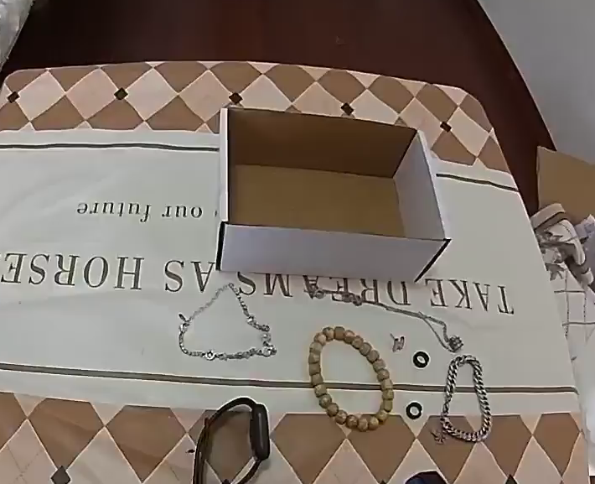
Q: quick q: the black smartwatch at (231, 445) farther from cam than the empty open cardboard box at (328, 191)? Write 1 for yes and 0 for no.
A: 0
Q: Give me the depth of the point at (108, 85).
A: 52 centimetres.
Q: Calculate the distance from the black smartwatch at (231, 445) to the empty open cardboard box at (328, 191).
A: 25 centimetres.
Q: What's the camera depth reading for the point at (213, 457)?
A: 34 centimetres.
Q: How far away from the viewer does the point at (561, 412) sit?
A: 42 centimetres.
